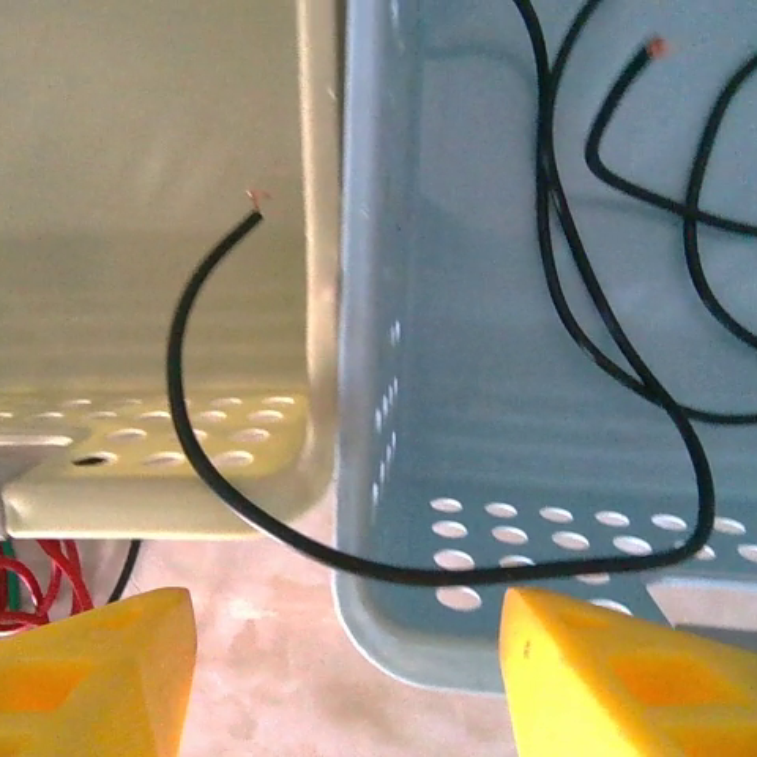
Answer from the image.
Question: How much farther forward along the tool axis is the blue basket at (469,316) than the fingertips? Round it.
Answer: 10 centimeters

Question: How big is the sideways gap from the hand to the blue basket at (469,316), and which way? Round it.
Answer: right 4 centimeters

